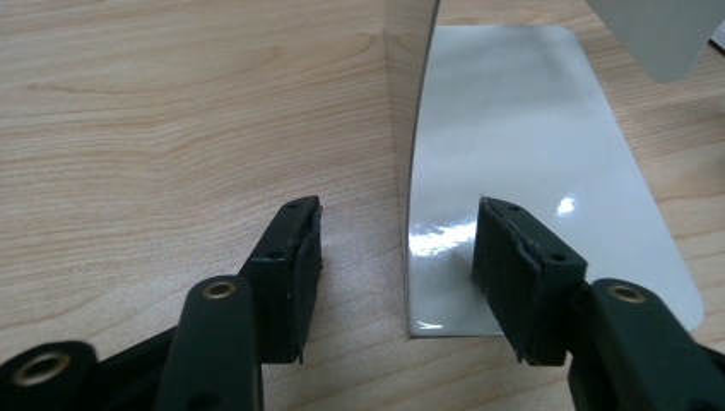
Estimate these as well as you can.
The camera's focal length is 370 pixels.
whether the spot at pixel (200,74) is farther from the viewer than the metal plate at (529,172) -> Yes.
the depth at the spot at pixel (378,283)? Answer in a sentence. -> It's 107mm away.
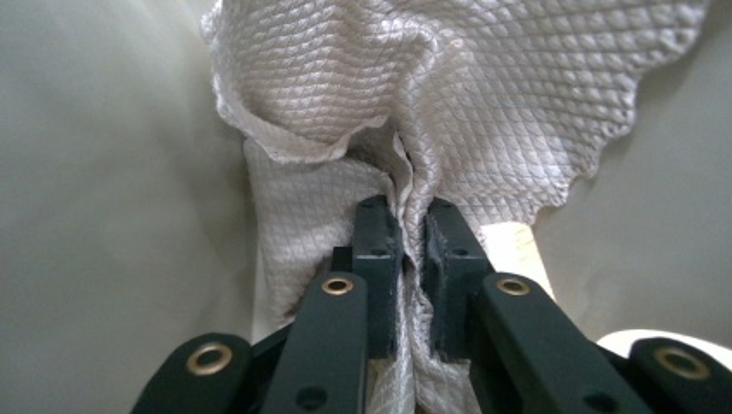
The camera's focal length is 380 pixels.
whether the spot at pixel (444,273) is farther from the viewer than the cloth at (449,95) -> No.
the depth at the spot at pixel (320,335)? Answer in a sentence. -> It's 59mm away.
